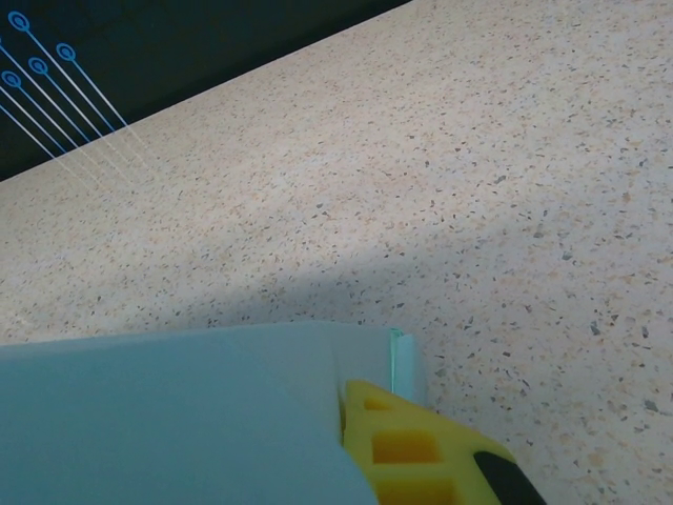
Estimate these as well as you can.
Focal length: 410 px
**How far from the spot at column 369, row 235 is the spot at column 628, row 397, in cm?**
Close to 13.9 centimetres.

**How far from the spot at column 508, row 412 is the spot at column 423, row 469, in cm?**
Close to 11.1 centimetres.

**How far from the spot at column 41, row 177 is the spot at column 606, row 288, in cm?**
Close to 55.4 centimetres.

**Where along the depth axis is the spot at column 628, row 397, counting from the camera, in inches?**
5.6 inches.

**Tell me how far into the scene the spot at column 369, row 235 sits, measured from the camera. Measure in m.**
0.234 metres.

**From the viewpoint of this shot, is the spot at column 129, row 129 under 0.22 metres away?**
No

